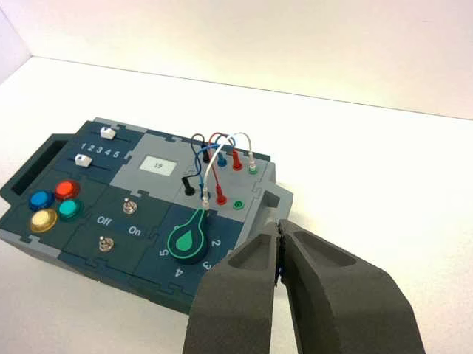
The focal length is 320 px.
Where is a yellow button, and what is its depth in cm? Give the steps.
Pixel: (46, 217)
Opposite edges: (31, 220), (56, 220)
Size in the image = 56 - 31 = 25 px
True size ~ 3.0 cm
Depth = focal length * true size / size in the image = 320 * 3.0 / 25 = 38.4 cm
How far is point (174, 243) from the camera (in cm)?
35.5
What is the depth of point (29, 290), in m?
0.442
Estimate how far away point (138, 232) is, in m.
0.388
